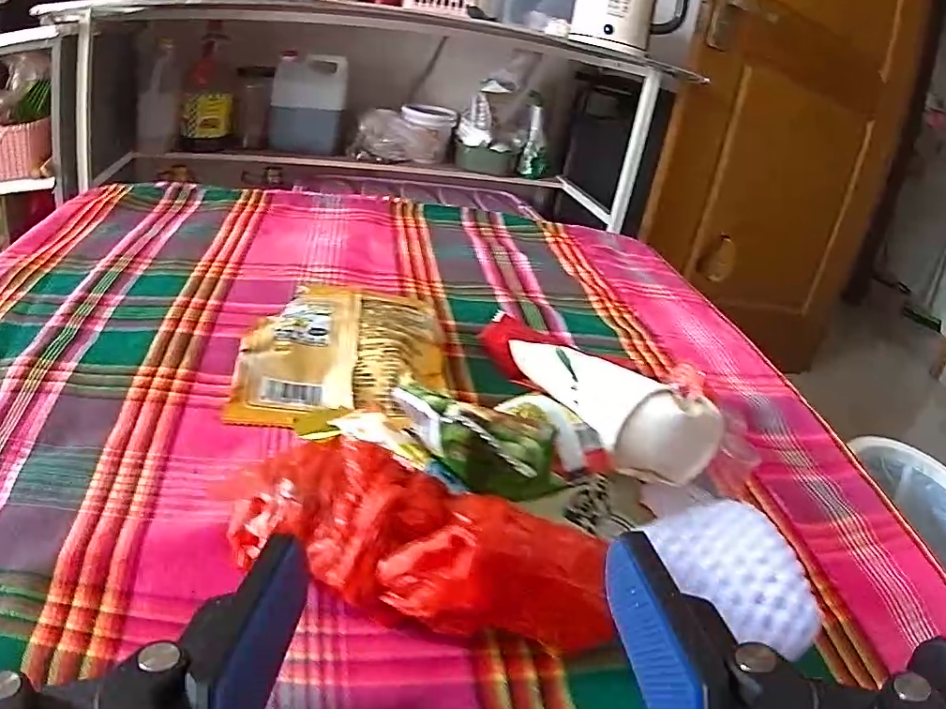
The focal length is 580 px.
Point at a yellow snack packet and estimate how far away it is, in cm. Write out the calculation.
Pixel: (334, 350)
Endpoints: (236, 364), (439, 338)
Size in the image = √((439 - 236)² + (364 - 338)²) = 205 px
Actual size ≈ 10.4 cm
Distance from the camera = focal length × actual size / size in the image = 580 × 10.4 / 205 = 29.4 cm
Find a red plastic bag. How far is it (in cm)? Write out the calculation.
Pixel: (386, 535)
Endpoints: (407, 617), (450, 492)
Size in the image = √((450 - 407)² + (617 - 492)²) = 132 px
Actual size ≈ 3.7 cm
Distance from the camera = focal length × actual size / size in the image = 580 × 3.7 / 132 = 16.3 cm
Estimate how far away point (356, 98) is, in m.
1.206
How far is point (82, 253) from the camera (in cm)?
34.9
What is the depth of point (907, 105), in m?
1.095
